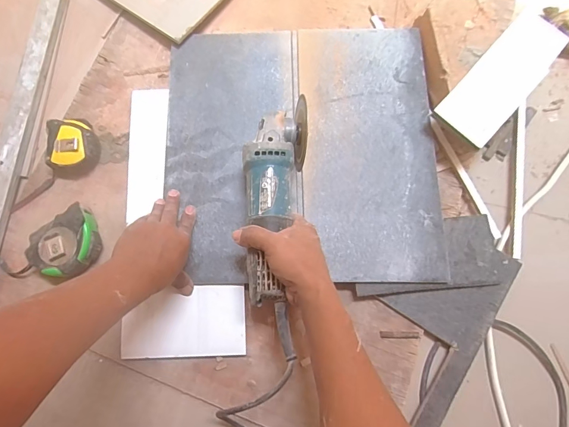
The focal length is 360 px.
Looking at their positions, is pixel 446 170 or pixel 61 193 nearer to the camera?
pixel 61 193

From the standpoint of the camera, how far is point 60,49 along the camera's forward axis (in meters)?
0.567

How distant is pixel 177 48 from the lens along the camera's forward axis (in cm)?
56.5

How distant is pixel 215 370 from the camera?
1.591 feet

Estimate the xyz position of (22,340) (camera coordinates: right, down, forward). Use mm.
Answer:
(-169, 82, 223)

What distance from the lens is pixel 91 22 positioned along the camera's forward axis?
1.920 ft

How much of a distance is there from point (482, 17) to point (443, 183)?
0.831 feet

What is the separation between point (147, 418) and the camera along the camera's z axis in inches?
18.53

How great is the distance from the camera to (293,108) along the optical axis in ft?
1.807

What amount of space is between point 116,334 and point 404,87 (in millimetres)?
551

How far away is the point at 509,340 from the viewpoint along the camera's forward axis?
52.2 centimetres

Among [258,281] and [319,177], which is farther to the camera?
[319,177]

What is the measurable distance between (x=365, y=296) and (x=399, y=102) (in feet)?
0.954

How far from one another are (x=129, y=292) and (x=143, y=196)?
0.208 meters

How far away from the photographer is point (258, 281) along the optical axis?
423 millimetres

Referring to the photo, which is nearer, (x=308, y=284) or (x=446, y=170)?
(x=308, y=284)

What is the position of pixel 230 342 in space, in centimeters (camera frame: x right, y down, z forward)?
(-7.4, 17.3, 48.5)

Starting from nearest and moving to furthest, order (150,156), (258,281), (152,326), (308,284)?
(308,284), (258,281), (152,326), (150,156)

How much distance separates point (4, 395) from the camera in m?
0.206

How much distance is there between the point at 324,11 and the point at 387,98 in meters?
0.198

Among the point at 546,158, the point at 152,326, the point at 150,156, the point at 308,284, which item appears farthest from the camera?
the point at 546,158

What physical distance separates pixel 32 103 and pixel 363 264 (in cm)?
54.5

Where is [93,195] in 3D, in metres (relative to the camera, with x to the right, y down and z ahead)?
(-0.285, -0.026, 0.524)
